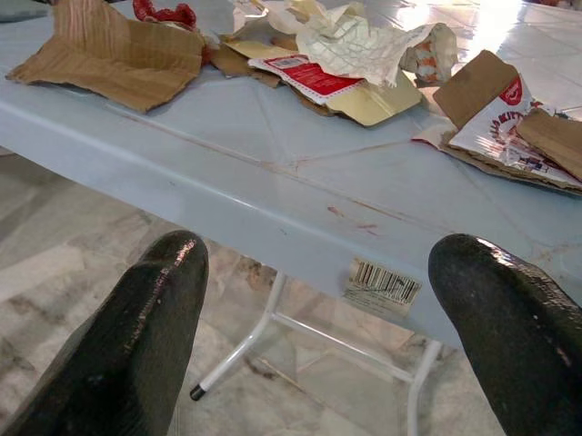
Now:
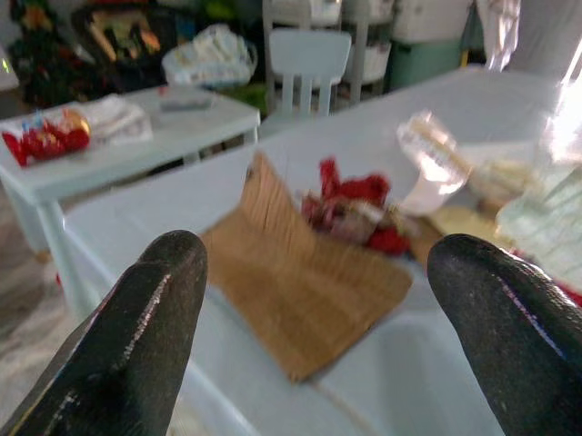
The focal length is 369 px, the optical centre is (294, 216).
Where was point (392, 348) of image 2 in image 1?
[200, 100]
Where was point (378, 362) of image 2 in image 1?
[190, 106]
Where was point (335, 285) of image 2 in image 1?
[160, 72]
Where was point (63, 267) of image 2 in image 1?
out of view
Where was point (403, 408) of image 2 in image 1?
[204, 120]
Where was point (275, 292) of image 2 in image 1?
[116, 78]
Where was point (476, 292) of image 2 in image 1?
on the gripper
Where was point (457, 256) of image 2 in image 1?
on the gripper
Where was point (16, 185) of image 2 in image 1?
out of view
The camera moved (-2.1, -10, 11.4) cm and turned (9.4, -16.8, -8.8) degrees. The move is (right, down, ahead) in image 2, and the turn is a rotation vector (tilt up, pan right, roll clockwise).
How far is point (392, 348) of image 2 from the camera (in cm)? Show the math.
Same point in image 1: (200, 100)
Lens distortion: small
Corrected for the turn = (200, 100) rotated by (-9.4, 16.8, 8.8) degrees = (324, 162)
Parallax in y = 162 − 348 = -186 px
Pixels from centre = 162 − 216 = -54 px
Depth = (focal length × move down − pixels from centre × move ahead) / parallax = (369 × (-10) − (-54) × 11.4) / (-186) = (-3690 − (-615.6)) / (-186) = -3074.4 / (-186) = 16.5 cm
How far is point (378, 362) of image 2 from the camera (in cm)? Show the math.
Same point in image 1: (190, 106)
Lens distortion: small
Corrected for the turn = (190, 106) rotated by (-9.4, 16.8, 8.8) degrees = (314, 166)
Parallax in y = 166 − 362 = -196 px
Pixels from centre = 166 − 216 = -50 px
Depth = (focal length × move down − pixels from centre × move ahead) / parallax = (369 × (-10) − (-50) × 11.4) / (-196) = (-3690 − (-570)) / (-196) = -3120 / (-196) = 15.9 cm
